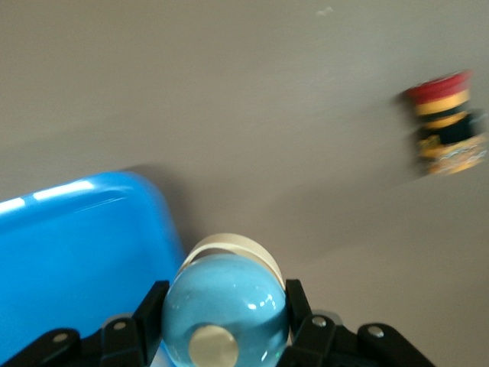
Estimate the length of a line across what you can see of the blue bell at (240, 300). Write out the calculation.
True size ~ 5.3 cm
Opposite edges: (165, 300), (286, 300)
Size in pixels = 286 - 165 = 121 px
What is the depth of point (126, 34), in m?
0.240
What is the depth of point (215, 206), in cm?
26.3
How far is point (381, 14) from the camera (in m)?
0.252
